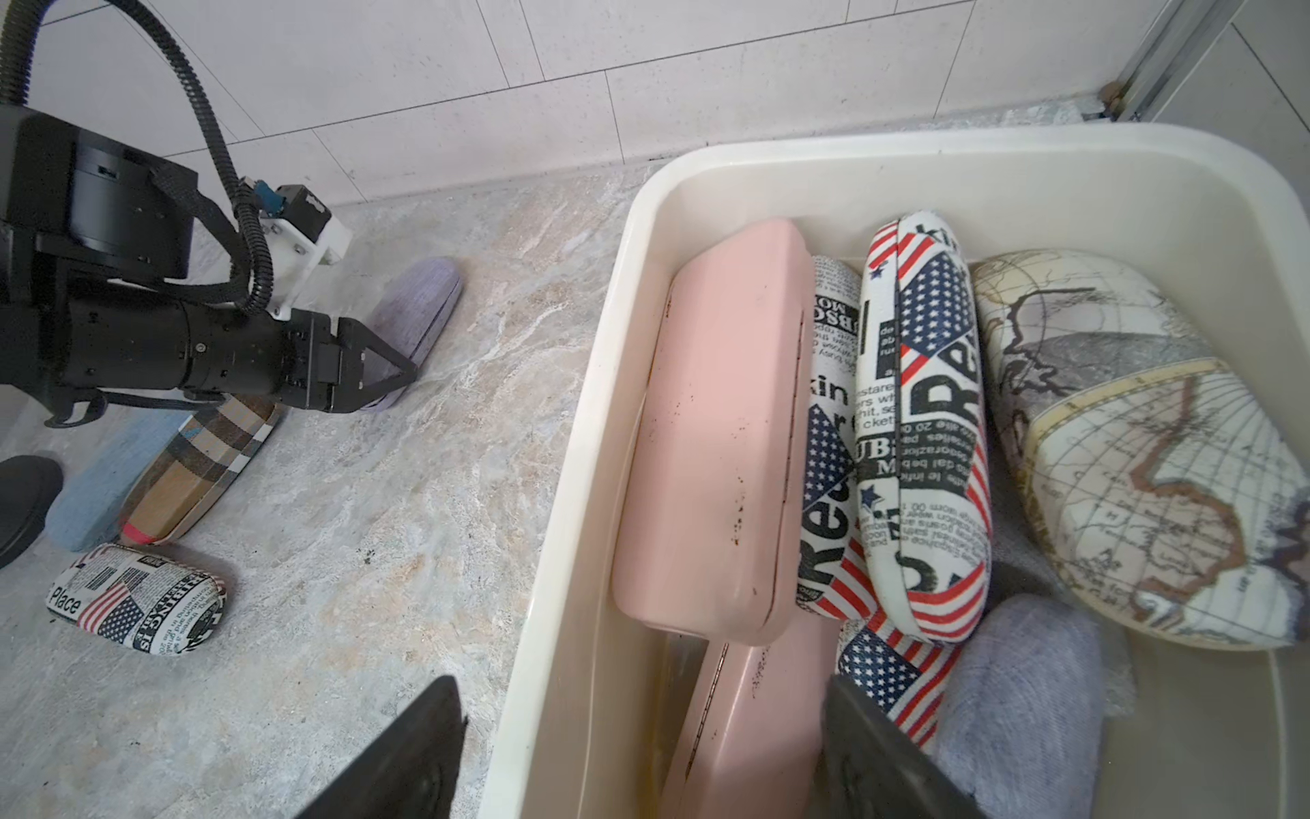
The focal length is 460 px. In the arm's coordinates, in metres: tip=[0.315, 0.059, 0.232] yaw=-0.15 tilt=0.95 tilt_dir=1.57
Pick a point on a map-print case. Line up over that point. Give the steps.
Map-print case: at (1133, 454)
Spot straight below the gripper: (696, 691)
Offset right in the picture ≈ 0.142 m
Offset up in the picture ≈ 0.060 m
Picture right, in the arm's axes = (cos(yaw), sin(yaw)) = (cos(-0.15), sin(-0.15)) = (0.989, -0.149)
Picture up, in the arm's axes = (-sin(yaw), cos(yaw)) = (0.149, 0.989)
Move = offset right × picture right + offset up × picture up = 0.142 × (0.989, -0.149) + 0.060 × (0.149, 0.989) = (0.149, 0.038) m
New position = tip + move = (0.315, 0.059) + (0.149, 0.038) = (0.464, 0.097) m
Distance to move = √(0.149² + 0.038²) = 0.154 m
Lined up already (within 0.02 m)? 0.154 ≥ 0.02, so no
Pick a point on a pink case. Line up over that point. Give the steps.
Pink case: at (716, 439)
Spot straight below the gripper: (696, 691)
Offset right in the picture ≈ 0.019 m
Offset up in the picture ≈ 0.079 m
Picture right, in the arm's axes = (cos(yaw), sin(yaw)) = (cos(-0.15), sin(-0.15)) = (0.989, -0.149)
Picture up, in the arm's axes = (-sin(yaw), cos(yaw)) = (0.149, 0.989)
Move = offset right × picture right + offset up × picture up = 0.019 × (0.989, -0.149) + 0.079 × (0.149, 0.989) = (0.031, 0.075) m
New position = tip + move = (0.315, 0.059) + (0.031, 0.075) = (0.346, 0.134) m
Distance to move = √(0.031² + 0.075²) = 0.081 m
Lined up already (within 0.02 m)? 0.081 ≥ 0.02, so no
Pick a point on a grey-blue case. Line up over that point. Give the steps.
Grey-blue case: at (1020, 702)
Spot straight below the gripper: (696, 691)
Offset right in the picture ≈ 0.100 m
Offset up in the picture ≈ -0.001 m
Picture right, in the arm's axes = (cos(yaw), sin(yaw)) = (cos(-0.15), sin(-0.15)) = (0.989, -0.149)
Picture up, in the arm's axes = (-sin(yaw), cos(yaw)) = (0.149, 0.989)
Move = offset right × picture right + offset up × picture up = 0.100 × (0.989, -0.149) + (-0.001) × (0.149, 0.989) = (0.099, -0.016) m
New position = tip + move = (0.315, 0.059) + (0.099, -0.016) = (0.414, 0.043) m
Distance to move = √(0.099² + (-0.016)²) = 0.100 m
Lined up already (within 0.02 m)? 0.100 ≥ 0.02, so no
